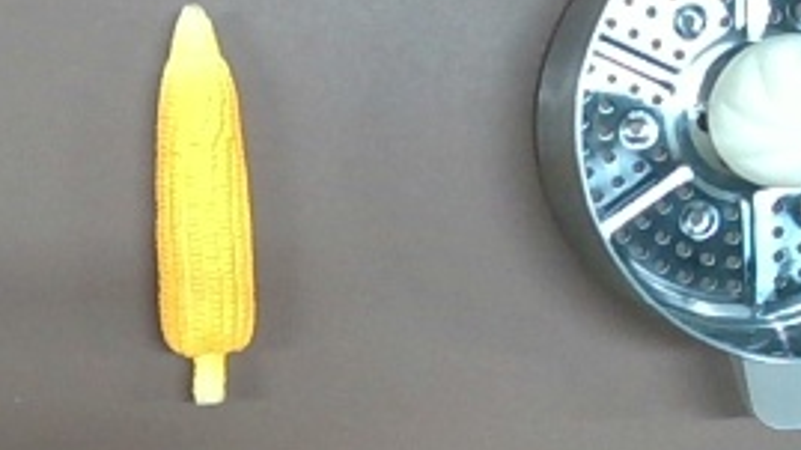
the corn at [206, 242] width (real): 4.7 cm
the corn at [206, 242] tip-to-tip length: 20.8 cm
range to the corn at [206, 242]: 59.0 cm
